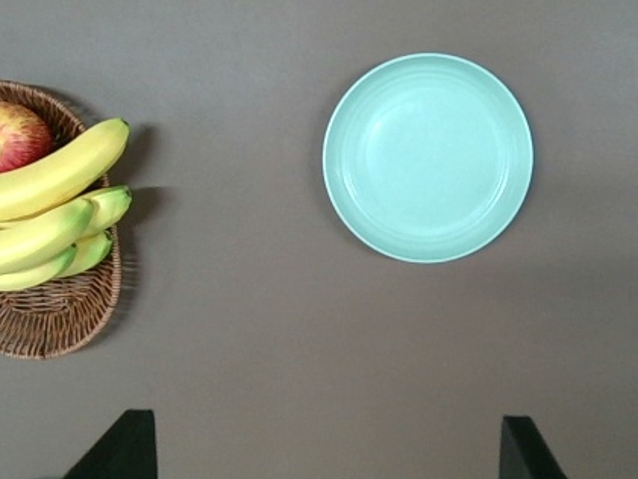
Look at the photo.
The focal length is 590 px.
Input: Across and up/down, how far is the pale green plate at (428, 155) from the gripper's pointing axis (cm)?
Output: right 7.1 cm, up 9.5 cm
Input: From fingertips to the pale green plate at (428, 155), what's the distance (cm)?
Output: 44.1 cm
